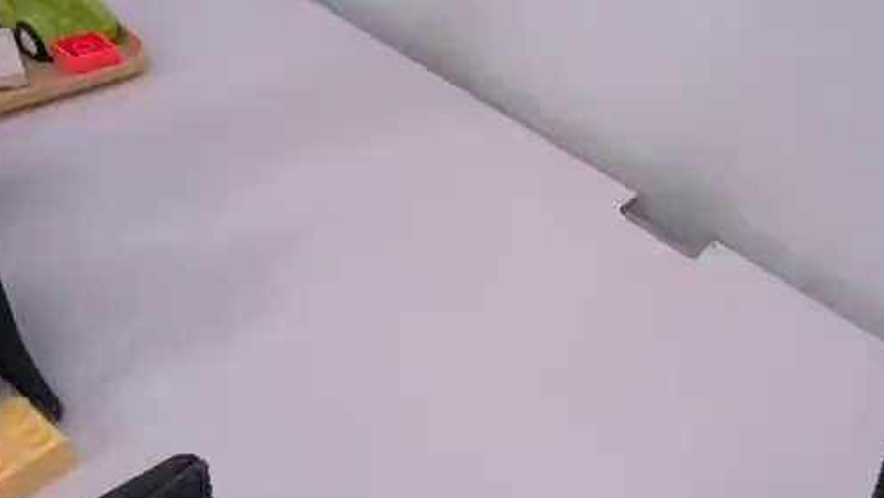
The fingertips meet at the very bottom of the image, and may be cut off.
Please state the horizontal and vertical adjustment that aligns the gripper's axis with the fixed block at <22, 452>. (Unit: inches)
Go 8.4 inches to the left and 5.1 inches down.
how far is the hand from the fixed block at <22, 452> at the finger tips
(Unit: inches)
I estimate 11.2 inches.
